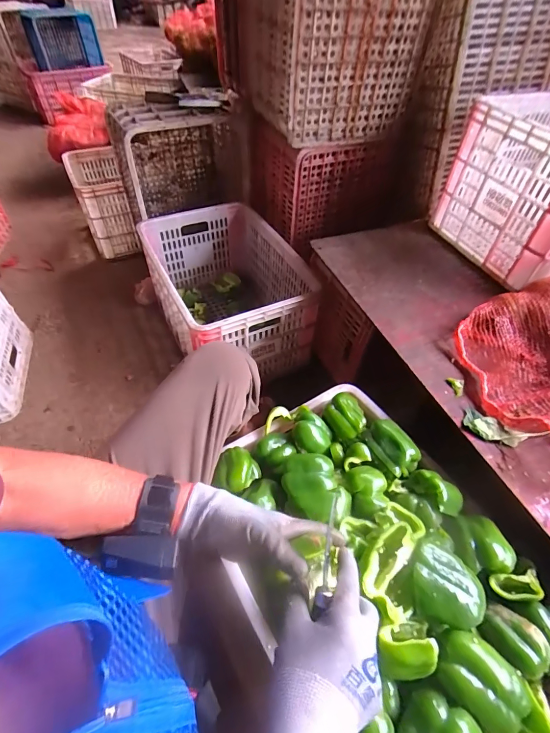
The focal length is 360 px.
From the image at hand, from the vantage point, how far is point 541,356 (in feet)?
2.169

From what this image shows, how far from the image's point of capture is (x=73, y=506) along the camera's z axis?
0.327 metres

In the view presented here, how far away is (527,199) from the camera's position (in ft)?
2.373

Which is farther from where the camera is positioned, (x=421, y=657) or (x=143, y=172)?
(x=143, y=172)

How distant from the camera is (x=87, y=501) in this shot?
1.096 ft

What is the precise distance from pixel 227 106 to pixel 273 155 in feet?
0.602

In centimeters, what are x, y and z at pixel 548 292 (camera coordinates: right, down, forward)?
(51.8, -14.0, 69.0)

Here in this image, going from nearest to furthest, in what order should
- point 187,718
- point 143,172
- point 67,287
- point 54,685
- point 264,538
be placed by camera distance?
1. point 54,685
2. point 187,718
3. point 264,538
4. point 143,172
5. point 67,287

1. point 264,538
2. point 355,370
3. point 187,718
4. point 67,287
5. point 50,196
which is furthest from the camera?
point 50,196

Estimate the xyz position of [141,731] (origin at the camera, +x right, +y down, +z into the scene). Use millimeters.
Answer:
(-76, 207, 207)

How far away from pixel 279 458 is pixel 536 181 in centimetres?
71.6

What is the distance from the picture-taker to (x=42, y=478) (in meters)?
0.324

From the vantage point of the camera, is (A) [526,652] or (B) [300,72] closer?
(A) [526,652]

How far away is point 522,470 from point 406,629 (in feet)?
0.929

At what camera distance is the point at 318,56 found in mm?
763

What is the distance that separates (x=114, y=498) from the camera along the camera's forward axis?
348 mm

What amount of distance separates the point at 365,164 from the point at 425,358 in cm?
61.0

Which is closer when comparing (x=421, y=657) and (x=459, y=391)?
(x=421, y=657)

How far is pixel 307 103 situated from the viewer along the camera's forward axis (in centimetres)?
81.8

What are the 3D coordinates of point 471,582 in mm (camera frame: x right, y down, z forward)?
(242, 266, 450)

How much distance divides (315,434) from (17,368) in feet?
2.965

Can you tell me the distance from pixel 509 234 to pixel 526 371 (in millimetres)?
334

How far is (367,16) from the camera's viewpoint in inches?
28.91
